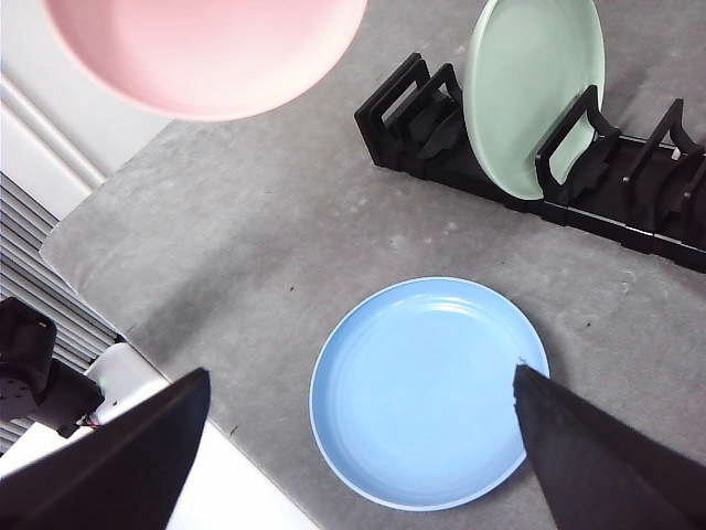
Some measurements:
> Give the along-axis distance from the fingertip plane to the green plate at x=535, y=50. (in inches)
15.3 in
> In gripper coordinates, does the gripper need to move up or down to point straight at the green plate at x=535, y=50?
up
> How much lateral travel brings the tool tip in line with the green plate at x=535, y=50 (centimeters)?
right: 15.8 cm
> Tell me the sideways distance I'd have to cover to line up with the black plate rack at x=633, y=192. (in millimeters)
right: 224 mm
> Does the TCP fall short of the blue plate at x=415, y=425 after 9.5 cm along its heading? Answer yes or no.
yes
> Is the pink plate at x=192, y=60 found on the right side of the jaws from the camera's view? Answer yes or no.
no
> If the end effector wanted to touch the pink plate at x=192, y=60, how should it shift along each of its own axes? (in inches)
left: 4.6 in, up: 3.1 in, forward: 10.4 in
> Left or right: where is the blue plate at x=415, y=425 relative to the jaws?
right
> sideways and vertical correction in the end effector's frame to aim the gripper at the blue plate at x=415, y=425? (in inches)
right: 1.7 in, down: 7.8 in
